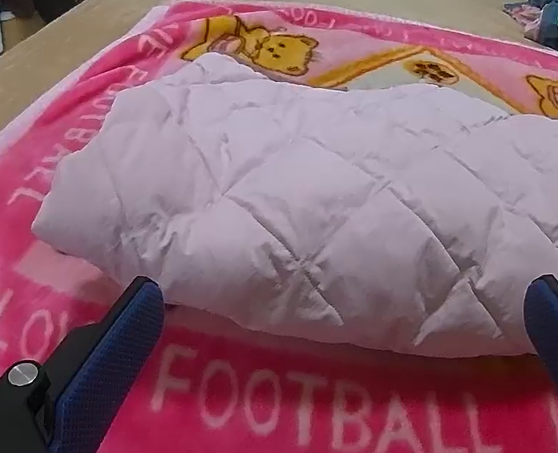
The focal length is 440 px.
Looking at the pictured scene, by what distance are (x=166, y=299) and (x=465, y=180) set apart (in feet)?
0.67

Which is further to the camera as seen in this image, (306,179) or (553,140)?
(553,140)

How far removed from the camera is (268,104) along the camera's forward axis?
35.6cm

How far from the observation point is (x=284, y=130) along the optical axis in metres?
0.32

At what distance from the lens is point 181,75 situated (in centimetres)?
41.6

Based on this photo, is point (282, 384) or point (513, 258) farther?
point (282, 384)

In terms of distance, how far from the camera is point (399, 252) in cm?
24.4

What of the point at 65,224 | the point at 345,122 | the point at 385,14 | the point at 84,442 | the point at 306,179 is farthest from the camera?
the point at 385,14

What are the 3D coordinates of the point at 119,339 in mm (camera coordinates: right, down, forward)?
(-37, 27, 97)

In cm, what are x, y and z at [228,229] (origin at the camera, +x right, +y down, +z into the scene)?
(-2.8, 0.2, 24.9)

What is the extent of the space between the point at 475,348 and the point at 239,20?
2.225 ft

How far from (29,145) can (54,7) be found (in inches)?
56.31

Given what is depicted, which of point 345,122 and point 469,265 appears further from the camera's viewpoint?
point 345,122

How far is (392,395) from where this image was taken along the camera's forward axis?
0.905ft

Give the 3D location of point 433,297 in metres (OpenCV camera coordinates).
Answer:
(0.089, 0.044, 0.248)

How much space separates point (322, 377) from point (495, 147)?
21.9 cm

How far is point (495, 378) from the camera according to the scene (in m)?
0.28

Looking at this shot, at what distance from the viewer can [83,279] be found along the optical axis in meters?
0.33

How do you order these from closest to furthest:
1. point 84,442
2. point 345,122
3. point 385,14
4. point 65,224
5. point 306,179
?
point 84,442
point 65,224
point 306,179
point 345,122
point 385,14

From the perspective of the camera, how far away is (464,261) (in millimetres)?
247

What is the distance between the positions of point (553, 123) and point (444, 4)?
898mm

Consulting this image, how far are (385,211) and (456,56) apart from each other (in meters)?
0.61

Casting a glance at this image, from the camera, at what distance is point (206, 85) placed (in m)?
0.38
